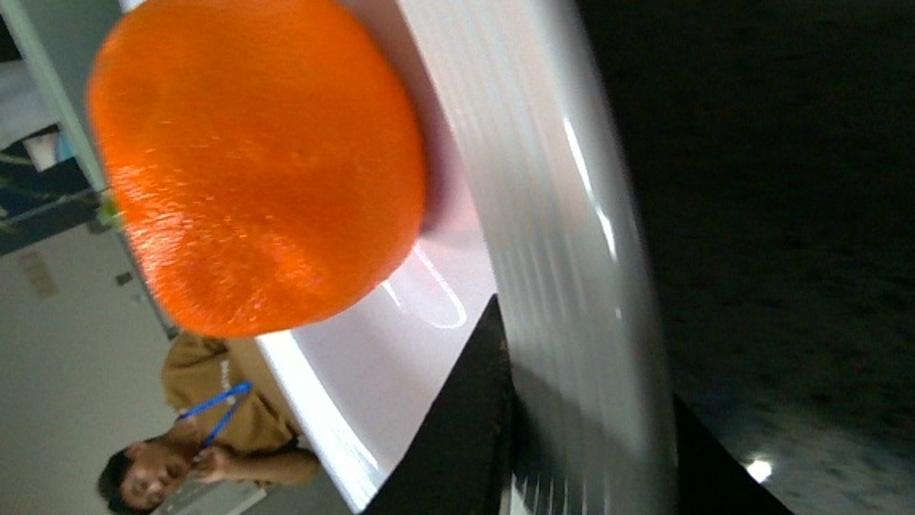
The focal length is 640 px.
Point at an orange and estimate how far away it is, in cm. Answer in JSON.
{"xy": [256, 123], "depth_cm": 11.3}
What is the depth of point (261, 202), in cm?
11.1
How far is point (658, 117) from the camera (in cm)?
10.2
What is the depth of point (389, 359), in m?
0.183
